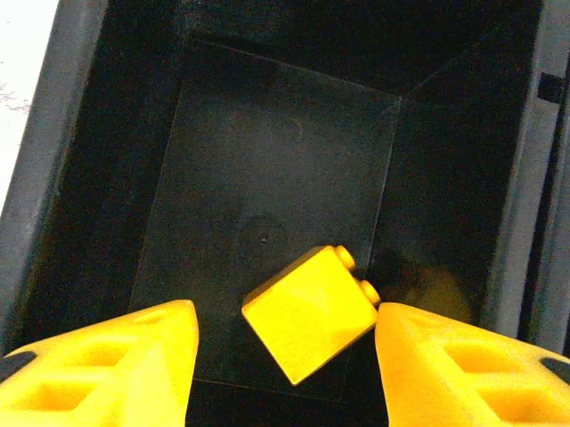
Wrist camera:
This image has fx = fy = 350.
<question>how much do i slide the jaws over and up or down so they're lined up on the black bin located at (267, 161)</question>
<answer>9 mm left and 16 mm up should do it.</answer>
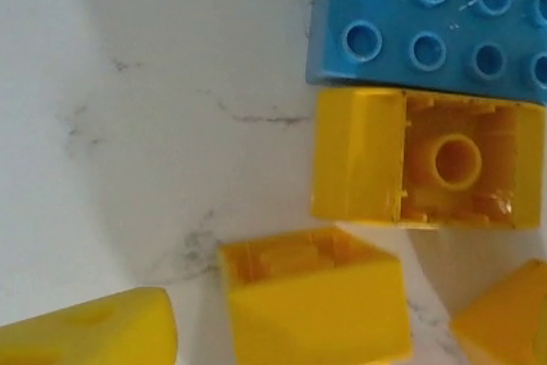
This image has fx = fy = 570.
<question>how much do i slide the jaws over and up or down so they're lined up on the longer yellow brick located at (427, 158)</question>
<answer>17 mm right and 4 mm up should do it.</answer>
